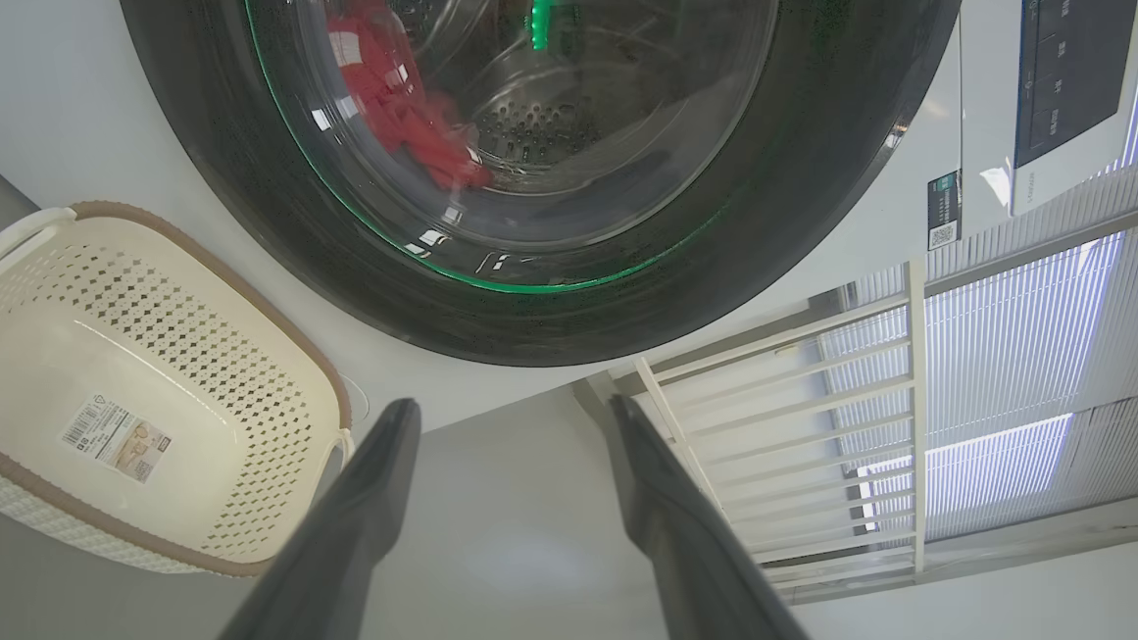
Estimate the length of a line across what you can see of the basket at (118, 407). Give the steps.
True size ≈ 24.1 cm
Endpoints: (29, 525), (225, 267)
Size in pixels = sqrt((225 - 29)^2 + (525 - 267)^2) = 324 px
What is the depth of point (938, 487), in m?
2.114
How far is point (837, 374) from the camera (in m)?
1.641
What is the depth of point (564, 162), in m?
0.397
